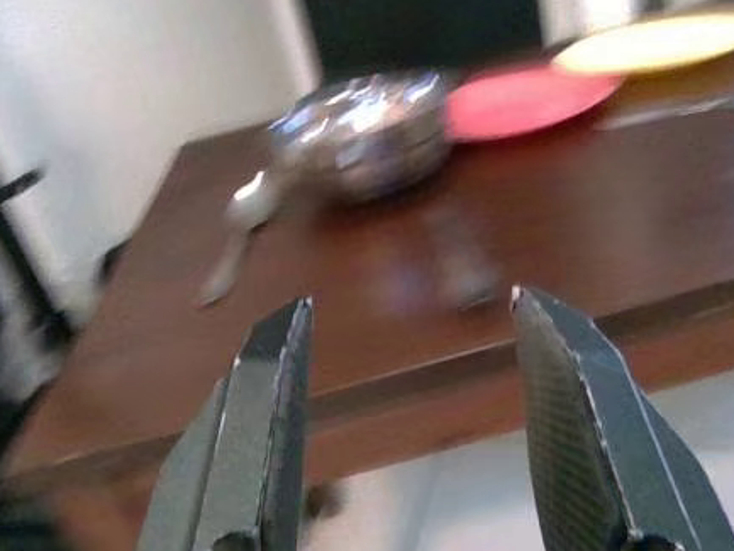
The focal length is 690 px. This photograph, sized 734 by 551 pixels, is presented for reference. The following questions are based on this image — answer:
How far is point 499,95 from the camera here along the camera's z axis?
2.405 ft

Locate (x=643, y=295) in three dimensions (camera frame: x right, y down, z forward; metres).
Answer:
(0.141, 0.010, 0.355)

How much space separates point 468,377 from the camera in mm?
366

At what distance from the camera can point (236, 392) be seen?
82 millimetres

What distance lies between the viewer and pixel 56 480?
1.209 ft

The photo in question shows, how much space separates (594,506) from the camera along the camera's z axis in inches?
2.92

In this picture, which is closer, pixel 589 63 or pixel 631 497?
pixel 631 497

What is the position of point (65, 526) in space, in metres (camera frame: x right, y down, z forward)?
(-0.168, 0.139, 0.387)

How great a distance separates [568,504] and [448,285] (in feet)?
1.09

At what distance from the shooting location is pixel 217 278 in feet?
1.67

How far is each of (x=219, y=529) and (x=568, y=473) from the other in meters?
0.04

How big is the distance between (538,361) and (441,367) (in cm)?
26.0

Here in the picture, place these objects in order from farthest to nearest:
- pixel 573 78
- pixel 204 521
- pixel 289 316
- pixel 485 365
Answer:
pixel 573 78 → pixel 485 365 → pixel 289 316 → pixel 204 521

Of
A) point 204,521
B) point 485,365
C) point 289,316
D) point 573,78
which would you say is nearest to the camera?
point 204,521

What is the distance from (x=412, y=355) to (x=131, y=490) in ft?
0.57

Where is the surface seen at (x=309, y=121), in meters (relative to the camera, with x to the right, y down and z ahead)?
(-0.052, -0.139, 0.607)

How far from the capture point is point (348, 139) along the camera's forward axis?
525 millimetres

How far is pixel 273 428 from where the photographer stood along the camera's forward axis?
7.8 cm

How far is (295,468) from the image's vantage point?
83 mm
